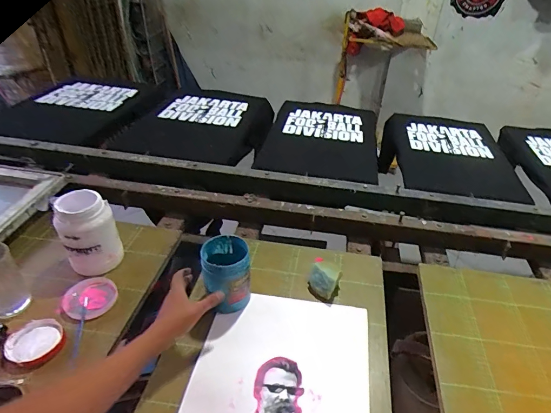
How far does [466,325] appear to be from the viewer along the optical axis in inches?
27.54

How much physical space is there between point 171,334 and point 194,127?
0.96 m

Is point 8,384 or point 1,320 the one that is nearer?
point 8,384

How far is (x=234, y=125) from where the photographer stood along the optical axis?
4.689ft

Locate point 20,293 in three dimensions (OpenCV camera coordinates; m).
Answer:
(-0.474, 0.163, 0.738)

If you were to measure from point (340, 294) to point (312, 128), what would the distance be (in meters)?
0.81

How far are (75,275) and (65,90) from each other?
105.1 cm

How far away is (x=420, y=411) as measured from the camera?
3.364 ft

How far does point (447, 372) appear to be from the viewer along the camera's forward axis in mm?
618

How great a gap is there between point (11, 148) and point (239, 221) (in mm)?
723

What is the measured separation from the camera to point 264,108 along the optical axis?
4.479 feet

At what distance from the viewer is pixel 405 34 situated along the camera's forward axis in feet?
7.45

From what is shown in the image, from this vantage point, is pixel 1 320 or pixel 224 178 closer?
pixel 1 320

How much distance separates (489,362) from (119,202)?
2.999 ft

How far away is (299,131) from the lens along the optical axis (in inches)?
54.88

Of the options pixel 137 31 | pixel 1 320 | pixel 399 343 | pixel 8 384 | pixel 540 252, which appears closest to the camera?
pixel 8 384

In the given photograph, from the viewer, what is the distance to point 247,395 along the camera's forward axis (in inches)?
23.26

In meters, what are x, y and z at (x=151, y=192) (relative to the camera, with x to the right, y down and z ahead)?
(-0.313, -0.035, 0.967)

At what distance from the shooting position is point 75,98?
1.48m

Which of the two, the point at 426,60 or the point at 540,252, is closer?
the point at 540,252

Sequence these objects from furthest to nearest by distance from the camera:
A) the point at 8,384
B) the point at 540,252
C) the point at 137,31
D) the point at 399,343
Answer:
the point at 137,31, the point at 399,343, the point at 540,252, the point at 8,384

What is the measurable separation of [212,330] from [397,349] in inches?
28.39

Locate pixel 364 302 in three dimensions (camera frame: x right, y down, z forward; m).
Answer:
(0.189, 0.203, 0.748)
